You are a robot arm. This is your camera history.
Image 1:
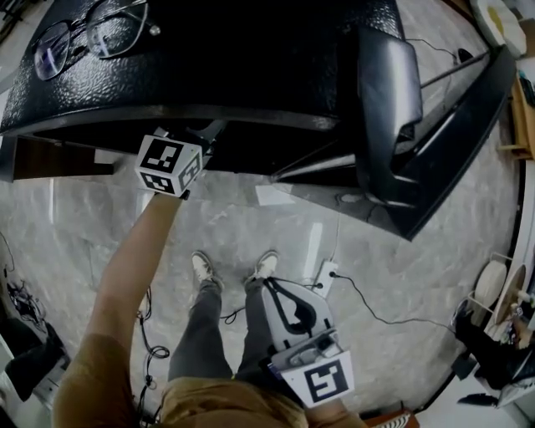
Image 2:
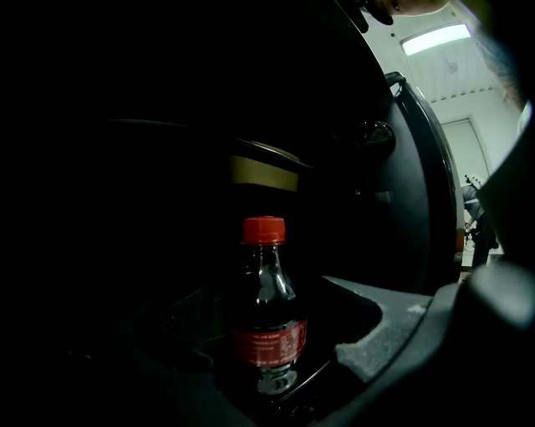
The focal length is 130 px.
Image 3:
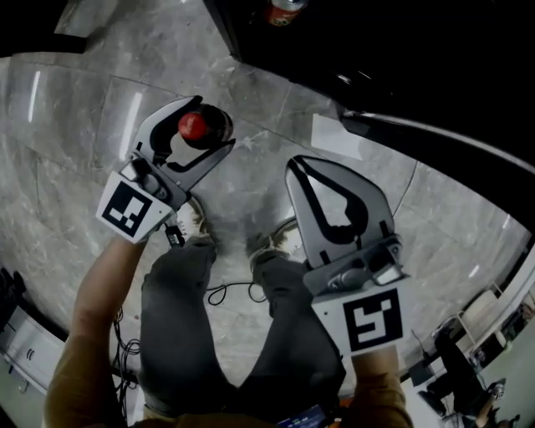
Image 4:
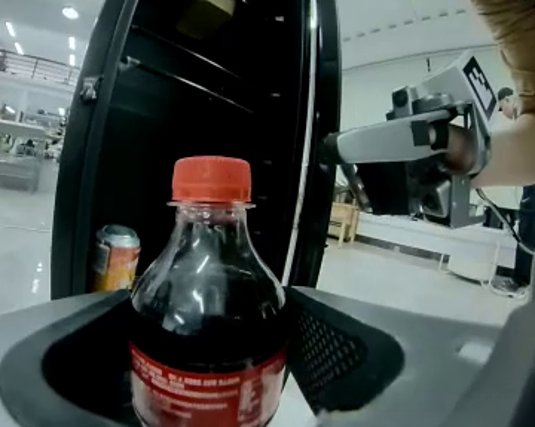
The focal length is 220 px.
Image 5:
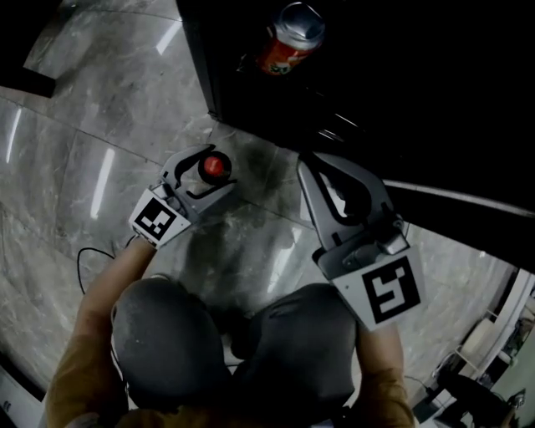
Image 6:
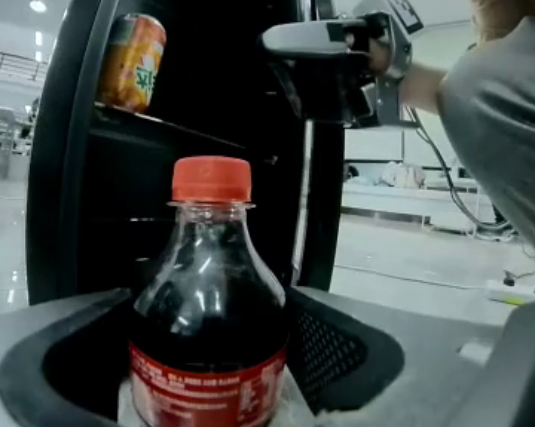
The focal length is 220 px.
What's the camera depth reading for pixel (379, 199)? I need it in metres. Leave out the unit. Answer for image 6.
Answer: 2.814
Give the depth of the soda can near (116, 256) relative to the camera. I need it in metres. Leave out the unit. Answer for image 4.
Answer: 0.233
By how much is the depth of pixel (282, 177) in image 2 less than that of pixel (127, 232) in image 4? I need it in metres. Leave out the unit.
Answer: 0.093
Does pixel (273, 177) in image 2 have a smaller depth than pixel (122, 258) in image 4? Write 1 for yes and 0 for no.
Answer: 1
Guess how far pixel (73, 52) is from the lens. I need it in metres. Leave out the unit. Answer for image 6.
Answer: 0.089
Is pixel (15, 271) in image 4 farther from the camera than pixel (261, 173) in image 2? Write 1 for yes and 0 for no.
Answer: 1
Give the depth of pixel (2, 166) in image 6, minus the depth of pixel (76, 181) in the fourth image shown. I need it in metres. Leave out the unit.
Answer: 1.199
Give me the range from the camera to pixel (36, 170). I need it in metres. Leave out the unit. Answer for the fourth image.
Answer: 1.771
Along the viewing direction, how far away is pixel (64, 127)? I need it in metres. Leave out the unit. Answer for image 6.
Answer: 0.100
